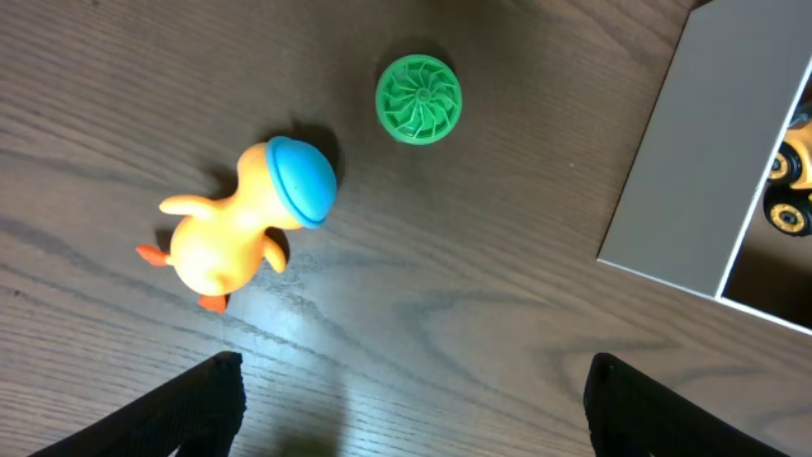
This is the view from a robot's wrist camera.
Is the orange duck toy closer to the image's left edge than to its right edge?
Yes
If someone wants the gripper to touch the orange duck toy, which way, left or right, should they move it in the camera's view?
Left
